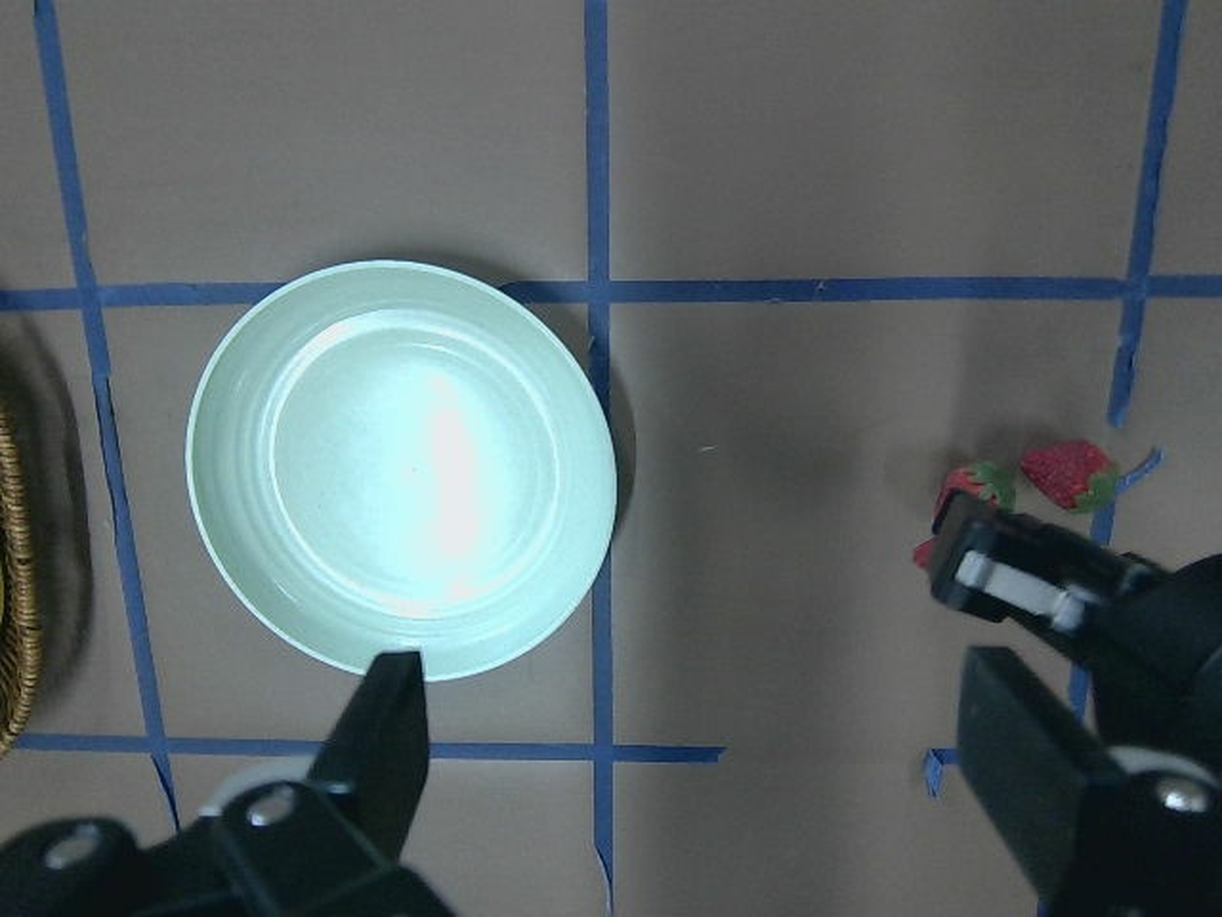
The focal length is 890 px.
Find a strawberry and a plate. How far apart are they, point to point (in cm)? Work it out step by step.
Strawberry: pixel (1072, 472), depth ≈ 38.8 cm
Plate: pixel (401, 463), depth ≈ 42.1 cm
Difference across the image ≈ 29.9 cm
Depth difference = 42.1 − 38.8 = 3.3 cm
Distance = √(difference across the image² + depth difference²) = √(29.9² + 3.3²) = 30.1 cm
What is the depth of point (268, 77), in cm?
38.6
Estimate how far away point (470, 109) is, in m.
0.386
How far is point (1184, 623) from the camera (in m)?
0.226
